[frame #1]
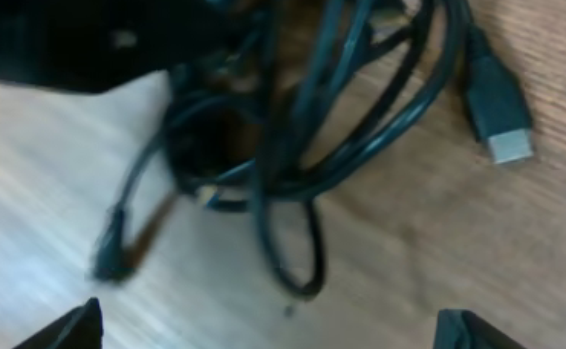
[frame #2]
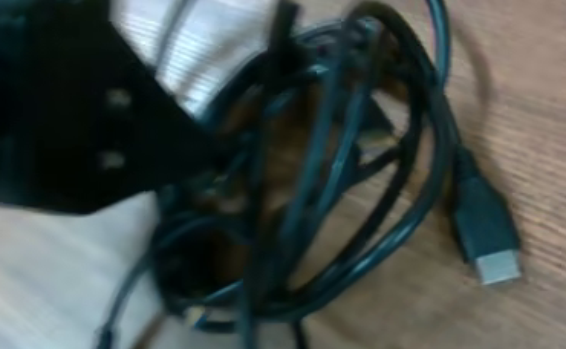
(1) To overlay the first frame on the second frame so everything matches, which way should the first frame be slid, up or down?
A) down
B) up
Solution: A
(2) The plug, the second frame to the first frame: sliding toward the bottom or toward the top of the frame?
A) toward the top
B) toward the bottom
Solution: A
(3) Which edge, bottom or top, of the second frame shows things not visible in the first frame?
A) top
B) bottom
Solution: A
